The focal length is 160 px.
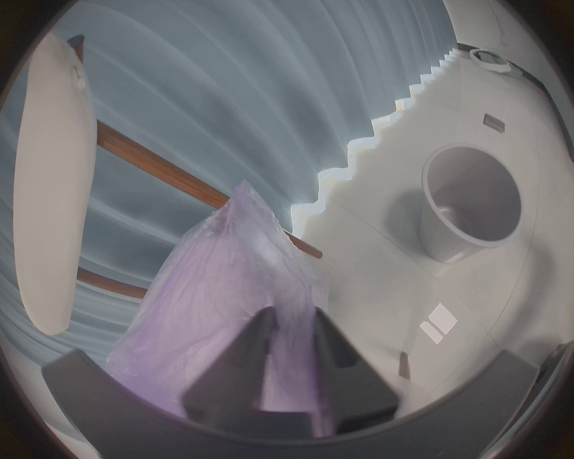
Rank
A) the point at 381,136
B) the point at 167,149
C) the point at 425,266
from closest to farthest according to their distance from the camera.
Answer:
1. the point at 167,149
2. the point at 425,266
3. the point at 381,136

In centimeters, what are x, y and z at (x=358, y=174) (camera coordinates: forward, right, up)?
(58.8, 29.7, 23.0)

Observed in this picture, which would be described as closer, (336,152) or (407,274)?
(407,274)

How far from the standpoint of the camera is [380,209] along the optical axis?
487 millimetres

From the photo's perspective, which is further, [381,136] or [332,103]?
[381,136]

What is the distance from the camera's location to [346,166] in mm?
585

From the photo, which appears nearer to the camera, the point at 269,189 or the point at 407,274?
the point at 407,274

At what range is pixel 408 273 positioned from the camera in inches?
14.49

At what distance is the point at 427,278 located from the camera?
1.085 feet

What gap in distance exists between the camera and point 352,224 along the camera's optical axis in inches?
20.82

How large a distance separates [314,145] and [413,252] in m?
0.489

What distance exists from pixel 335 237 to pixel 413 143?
1.744ft

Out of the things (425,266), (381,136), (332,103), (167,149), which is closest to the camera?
(167,149)

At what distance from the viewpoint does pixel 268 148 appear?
1.269 feet

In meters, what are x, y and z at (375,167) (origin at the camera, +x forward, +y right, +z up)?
(0.555, 0.361, 0.256)

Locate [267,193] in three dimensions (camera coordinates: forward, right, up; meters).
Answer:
(0.541, -0.069, 0.132)

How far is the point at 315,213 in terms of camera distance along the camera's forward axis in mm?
636

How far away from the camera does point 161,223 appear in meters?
0.349

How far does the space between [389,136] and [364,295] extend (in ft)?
2.250

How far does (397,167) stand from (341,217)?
0.992 ft

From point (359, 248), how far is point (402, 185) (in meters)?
0.286

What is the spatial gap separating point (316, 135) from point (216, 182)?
14.57 inches

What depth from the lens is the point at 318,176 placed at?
0.676m
